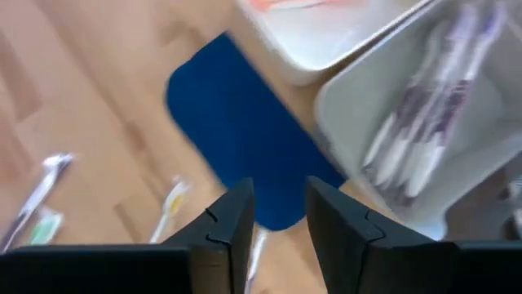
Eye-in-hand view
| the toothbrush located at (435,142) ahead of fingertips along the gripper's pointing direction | 5 in. |
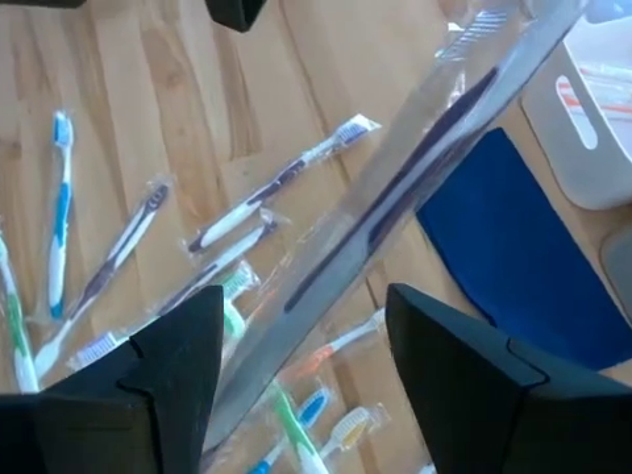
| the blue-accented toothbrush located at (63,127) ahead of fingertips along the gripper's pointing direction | 12 in. |
